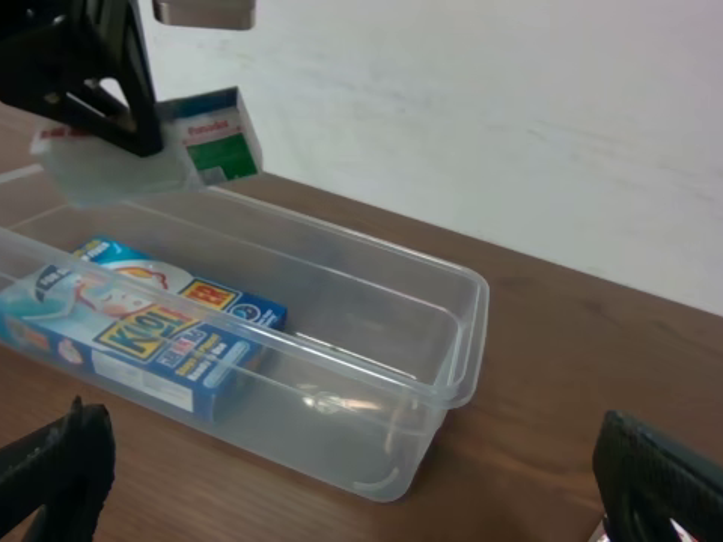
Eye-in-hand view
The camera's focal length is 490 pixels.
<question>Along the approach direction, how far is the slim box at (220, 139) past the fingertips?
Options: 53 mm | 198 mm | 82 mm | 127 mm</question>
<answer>198 mm</answer>
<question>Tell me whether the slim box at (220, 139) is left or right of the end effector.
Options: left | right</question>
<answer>left</answer>
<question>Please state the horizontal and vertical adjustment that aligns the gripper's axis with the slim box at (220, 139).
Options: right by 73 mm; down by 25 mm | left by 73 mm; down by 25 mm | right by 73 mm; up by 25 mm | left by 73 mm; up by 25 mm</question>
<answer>left by 73 mm; up by 25 mm</answer>
